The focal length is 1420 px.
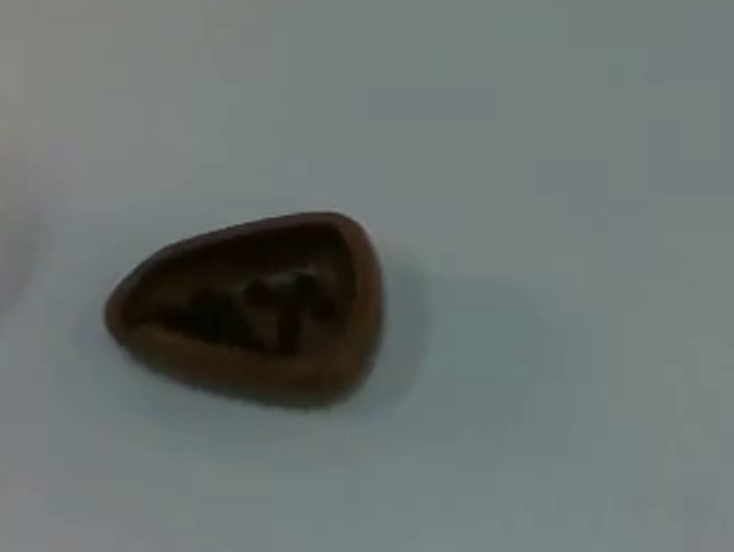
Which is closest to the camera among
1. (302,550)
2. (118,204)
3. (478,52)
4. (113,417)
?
(302,550)

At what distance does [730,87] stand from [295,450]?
0.795 ft

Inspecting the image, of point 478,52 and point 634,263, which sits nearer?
point 634,263

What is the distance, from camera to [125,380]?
1.627 ft

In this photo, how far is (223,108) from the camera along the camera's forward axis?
23.09 inches

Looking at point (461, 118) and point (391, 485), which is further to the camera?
point (461, 118)

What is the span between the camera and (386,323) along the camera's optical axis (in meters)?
0.505

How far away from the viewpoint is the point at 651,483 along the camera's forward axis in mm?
452

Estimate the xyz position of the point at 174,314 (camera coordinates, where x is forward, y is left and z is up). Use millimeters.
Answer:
(494, 66, -13)

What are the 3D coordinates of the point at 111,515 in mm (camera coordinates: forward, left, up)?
(459, 81, -77)

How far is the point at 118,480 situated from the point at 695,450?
7.42 inches

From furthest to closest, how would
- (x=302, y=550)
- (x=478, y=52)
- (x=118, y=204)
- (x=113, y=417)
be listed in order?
(x=478, y=52) > (x=118, y=204) > (x=113, y=417) > (x=302, y=550)

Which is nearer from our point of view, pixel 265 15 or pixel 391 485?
pixel 391 485

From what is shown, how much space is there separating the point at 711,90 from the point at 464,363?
0.569 feet

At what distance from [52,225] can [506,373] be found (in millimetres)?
185

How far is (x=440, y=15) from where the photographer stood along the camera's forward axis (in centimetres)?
62.0

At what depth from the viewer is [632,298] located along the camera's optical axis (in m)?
0.505

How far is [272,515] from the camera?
1.493ft

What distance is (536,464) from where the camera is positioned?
1.510 ft

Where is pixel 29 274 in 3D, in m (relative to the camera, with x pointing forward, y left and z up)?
(0.532, 0.123, 0.000)

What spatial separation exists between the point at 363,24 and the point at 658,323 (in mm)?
203

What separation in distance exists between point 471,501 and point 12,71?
0.286 metres

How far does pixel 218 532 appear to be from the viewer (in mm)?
452
